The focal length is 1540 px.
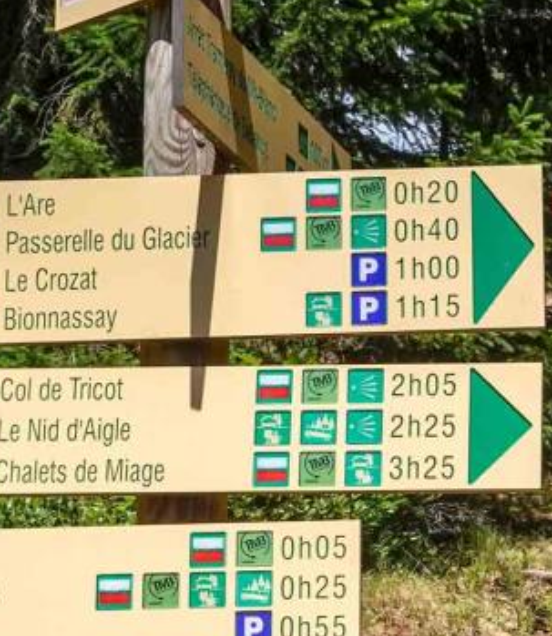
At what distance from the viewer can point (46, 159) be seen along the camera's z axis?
10914 millimetres

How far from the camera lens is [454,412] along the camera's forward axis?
3.40m

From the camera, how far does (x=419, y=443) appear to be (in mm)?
3400

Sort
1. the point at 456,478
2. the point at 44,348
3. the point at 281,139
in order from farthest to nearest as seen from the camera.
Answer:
the point at 44,348 > the point at 281,139 > the point at 456,478

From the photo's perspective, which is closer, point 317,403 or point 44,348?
point 317,403

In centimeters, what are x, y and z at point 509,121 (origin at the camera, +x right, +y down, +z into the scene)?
(181, -152, 1190)

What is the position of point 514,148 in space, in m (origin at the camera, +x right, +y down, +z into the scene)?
(1.57, -1.11, 10.09)

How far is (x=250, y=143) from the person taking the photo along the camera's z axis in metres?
3.89

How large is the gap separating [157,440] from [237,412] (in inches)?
7.6

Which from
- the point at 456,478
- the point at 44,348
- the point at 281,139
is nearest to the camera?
the point at 456,478

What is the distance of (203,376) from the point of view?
354 cm

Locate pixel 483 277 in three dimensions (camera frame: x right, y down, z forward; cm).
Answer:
(47, -9, 350)

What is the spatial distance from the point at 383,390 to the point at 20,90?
835cm

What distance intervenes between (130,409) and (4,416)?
0.98 feet

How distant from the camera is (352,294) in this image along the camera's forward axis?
3.56 meters

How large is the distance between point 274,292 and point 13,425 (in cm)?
68

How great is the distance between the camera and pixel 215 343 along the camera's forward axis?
3704 mm

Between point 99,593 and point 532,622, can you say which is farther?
point 532,622

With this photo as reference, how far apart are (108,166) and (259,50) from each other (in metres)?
1.64

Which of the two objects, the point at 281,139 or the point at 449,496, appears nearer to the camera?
the point at 281,139

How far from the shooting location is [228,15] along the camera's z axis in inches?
159

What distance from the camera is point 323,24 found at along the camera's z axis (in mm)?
9986

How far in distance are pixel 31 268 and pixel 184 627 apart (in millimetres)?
928
